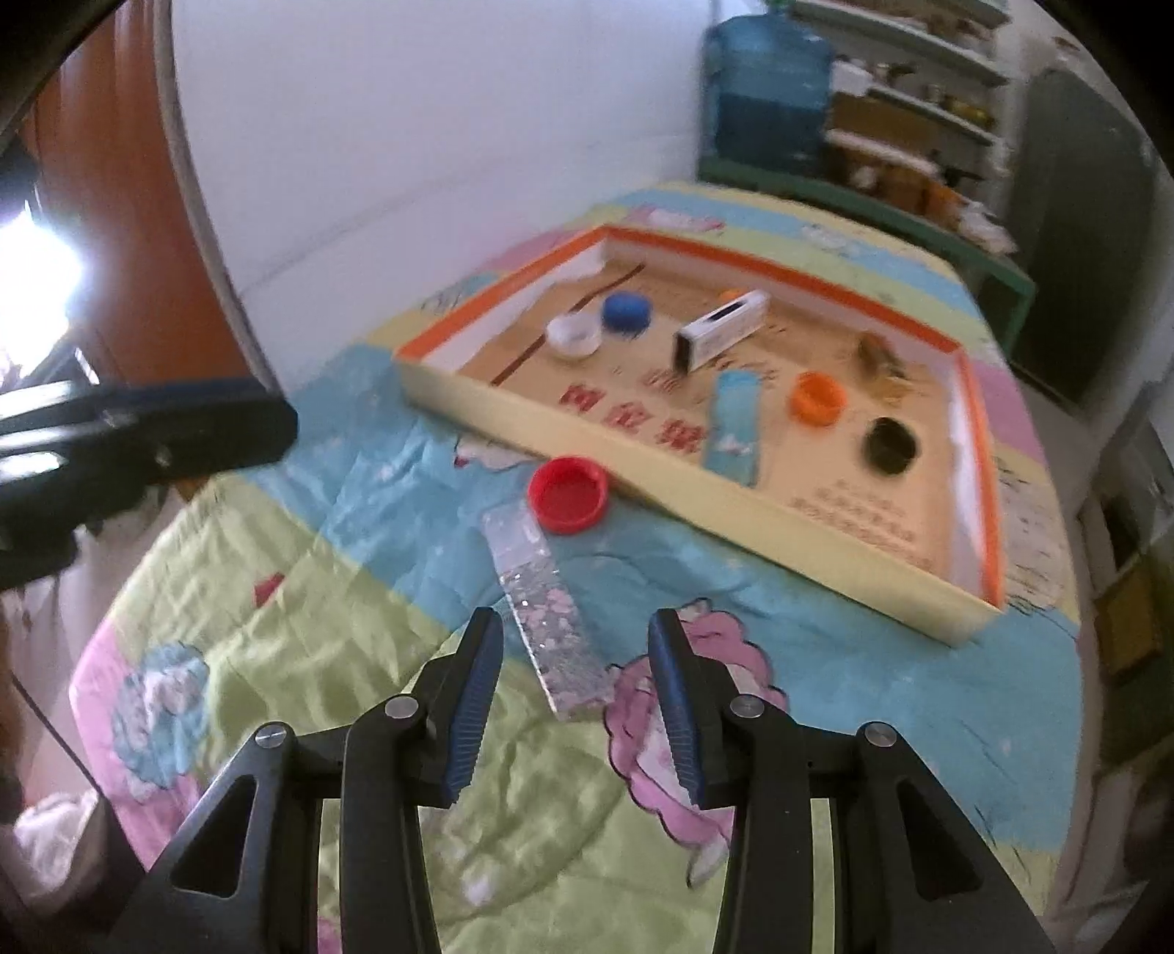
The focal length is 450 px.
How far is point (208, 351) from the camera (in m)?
0.190
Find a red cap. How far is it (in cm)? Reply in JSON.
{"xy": [569, 494], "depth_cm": 18.2}
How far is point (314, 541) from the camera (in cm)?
17.9
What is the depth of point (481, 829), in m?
0.111
